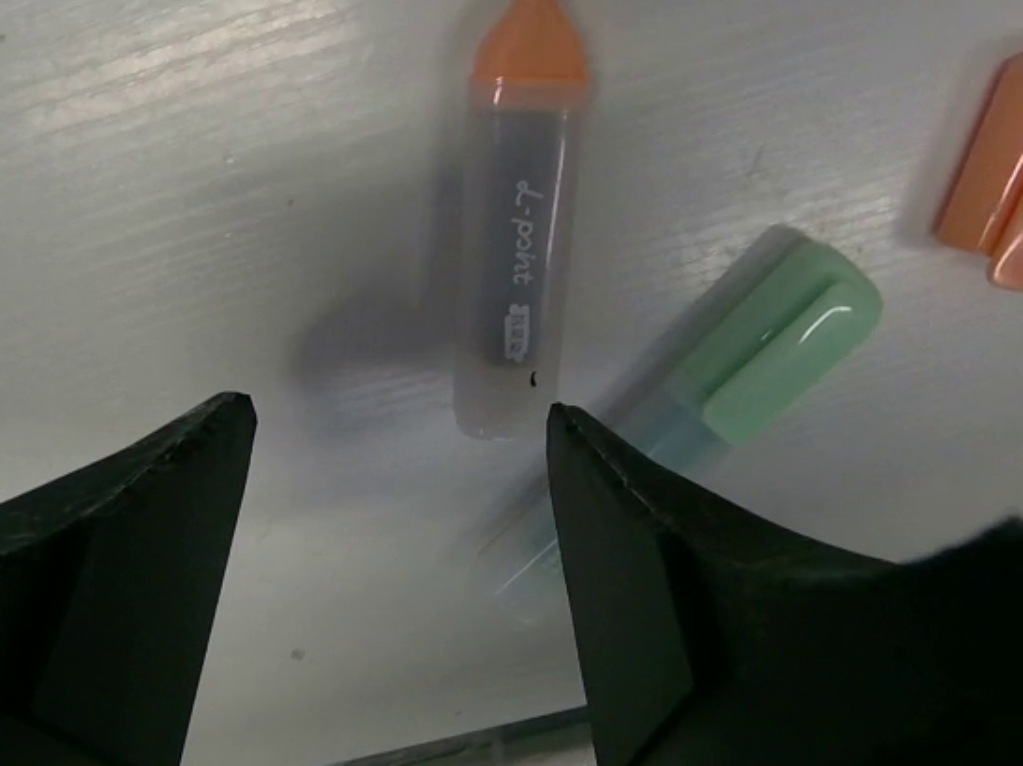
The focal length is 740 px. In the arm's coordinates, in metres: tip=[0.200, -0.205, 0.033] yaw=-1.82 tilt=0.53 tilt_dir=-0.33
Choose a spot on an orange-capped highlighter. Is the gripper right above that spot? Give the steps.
Orange-capped highlighter: pixel (982, 213)
Going straight down, the gripper lands at: (394, 370)
Gap right in the picture ≈ 0.120 m
Gap up in the picture ≈ 0.040 m
Picture right, in the arm's axes = (cos(yaw), sin(yaw)) = (cos(-1.82), sin(-1.82)) = (-0.247, -0.969)
Picture up, in the arm's axes = (-sin(yaw), cos(yaw)) = (0.969, -0.247)
Move = gap right × picture right + gap up × picture up = 0.120 × (-0.247, -0.969) + 0.040 × (0.969, -0.247) = (0.009, -0.126) m
Target = tip + move = (0.200, -0.205) + (0.009, -0.126) = (0.209, -0.331) m
Distance to move = √(0.009² + (-0.126)²) = 0.126 m
Lined up (within 0.02 m)? 0.126 ≥ 0.02, so no
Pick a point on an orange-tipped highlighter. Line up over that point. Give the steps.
Orange-tipped highlighter: pixel (530, 83)
Going straight down, the gripper lands at: (394, 370)
Gap right in the picture ≈ 0.026 m
Gap up in the picture ≈ 0.064 m
Picture right, in the arm's axes = (cos(yaw), sin(yaw)) = (cos(-1.82), sin(-1.82)) = (-0.247, -0.969)
Picture up, in the arm's axes = (-sin(yaw), cos(yaw)) = (0.969, -0.247)
Move = gap right × picture right + gap up × picture up = 0.026 × (-0.247, -0.969) + 0.064 × (0.969, -0.247) = (0.056, -0.041) m
Target = tip + move = (0.200, -0.205) + (0.056, -0.041) = (0.256, -0.246) m
Distance to move = √(0.056² + (-0.041)²) = 0.069 m
Already lined up (within 0.02 m)? 0.069 ≥ 0.02, so no
